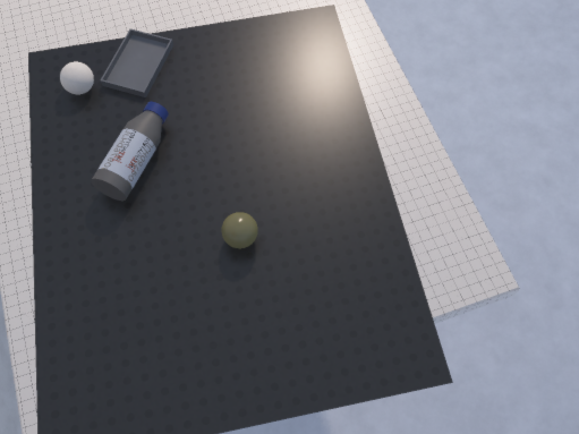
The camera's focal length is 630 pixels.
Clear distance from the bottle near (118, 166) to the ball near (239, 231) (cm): 12
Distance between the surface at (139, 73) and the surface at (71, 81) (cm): 9
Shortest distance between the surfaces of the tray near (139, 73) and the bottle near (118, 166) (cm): 3
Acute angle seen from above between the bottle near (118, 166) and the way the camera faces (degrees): 23
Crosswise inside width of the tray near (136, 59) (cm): 6
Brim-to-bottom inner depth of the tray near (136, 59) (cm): 1
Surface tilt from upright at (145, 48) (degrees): 90
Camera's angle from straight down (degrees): 26
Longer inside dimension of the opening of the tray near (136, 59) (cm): 9
